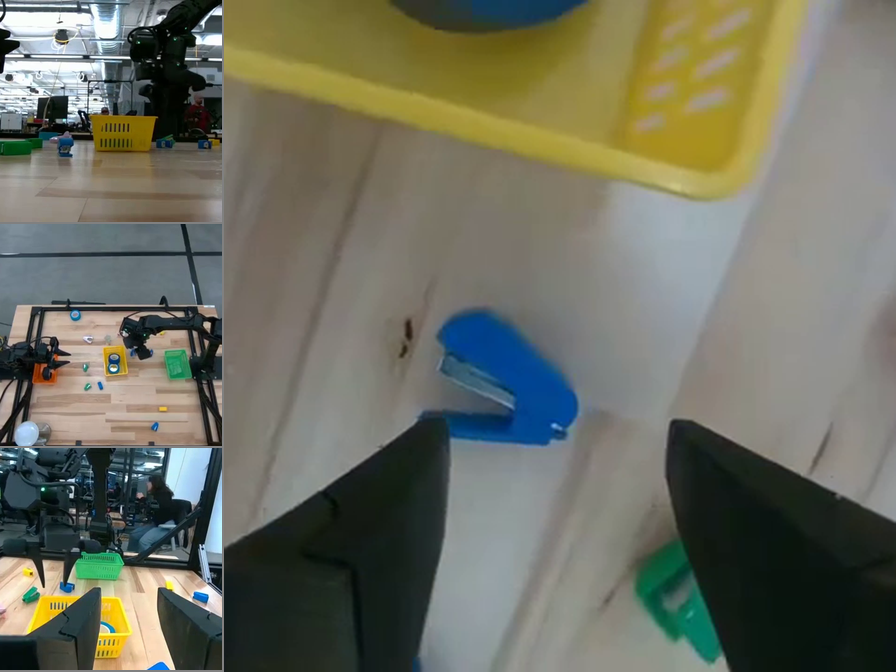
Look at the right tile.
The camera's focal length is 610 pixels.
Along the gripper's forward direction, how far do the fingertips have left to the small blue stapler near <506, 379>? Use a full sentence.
The small blue stapler near <506, 379> lies ahead of the gripper tips, along the gripper axis, by 39 mm.

